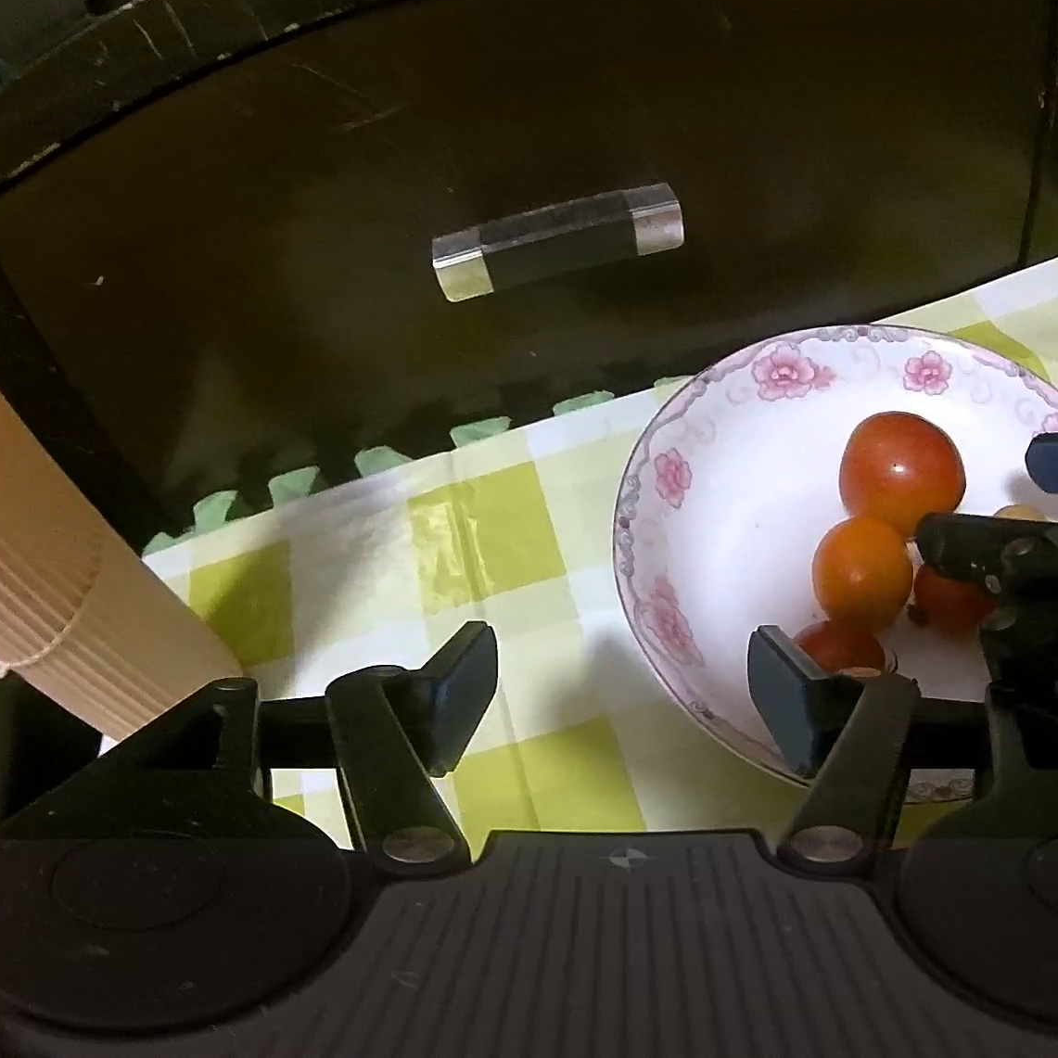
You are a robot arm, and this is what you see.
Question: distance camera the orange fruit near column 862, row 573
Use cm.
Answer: 19.7 cm

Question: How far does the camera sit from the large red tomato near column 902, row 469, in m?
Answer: 0.207 m

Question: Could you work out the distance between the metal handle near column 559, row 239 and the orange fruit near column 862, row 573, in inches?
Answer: 5.9 in

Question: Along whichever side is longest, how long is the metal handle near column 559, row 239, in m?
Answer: 0.089 m

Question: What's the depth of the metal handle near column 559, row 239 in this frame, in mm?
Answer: 232 mm

